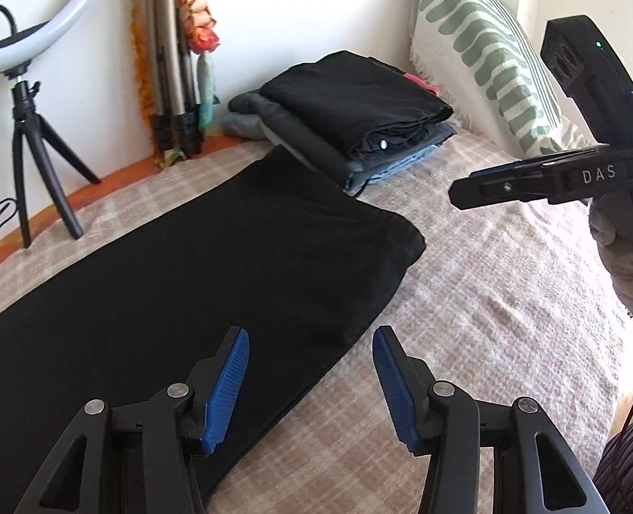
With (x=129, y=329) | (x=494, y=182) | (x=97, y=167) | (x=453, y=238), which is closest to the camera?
(x=494, y=182)

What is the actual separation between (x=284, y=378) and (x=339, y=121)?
0.244m

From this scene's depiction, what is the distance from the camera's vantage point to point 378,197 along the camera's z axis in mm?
318

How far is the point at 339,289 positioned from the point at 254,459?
12.8 centimetres

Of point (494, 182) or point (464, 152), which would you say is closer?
point (494, 182)

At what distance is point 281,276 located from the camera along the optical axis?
0.216m

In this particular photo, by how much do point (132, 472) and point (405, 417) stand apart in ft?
0.496

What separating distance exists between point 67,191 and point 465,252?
0.512 meters

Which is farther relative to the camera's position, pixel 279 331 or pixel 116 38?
pixel 116 38

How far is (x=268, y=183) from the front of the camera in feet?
0.958

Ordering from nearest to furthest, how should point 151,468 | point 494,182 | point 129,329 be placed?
point 151,468 → point 494,182 → point 129,329

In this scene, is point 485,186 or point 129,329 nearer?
point 485,186

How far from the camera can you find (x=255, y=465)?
138 mm

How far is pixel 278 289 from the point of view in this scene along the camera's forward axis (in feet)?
0.683

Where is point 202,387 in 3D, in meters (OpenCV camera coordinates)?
(-0.032, 0.037, 0.073)

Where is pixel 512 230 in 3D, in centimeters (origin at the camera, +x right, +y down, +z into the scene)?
(23.6, -3.2, 29.7)

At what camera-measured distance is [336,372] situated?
0.184 meters

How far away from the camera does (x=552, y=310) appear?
0.711 ft

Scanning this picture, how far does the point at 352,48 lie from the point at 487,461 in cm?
67.1

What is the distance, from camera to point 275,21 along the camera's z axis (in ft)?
1.185

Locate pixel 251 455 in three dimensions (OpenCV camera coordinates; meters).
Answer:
(-0.038, 0.118, 0.143)

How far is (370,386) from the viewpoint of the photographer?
17.7 cm

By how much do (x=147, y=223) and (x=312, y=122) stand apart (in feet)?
0.674
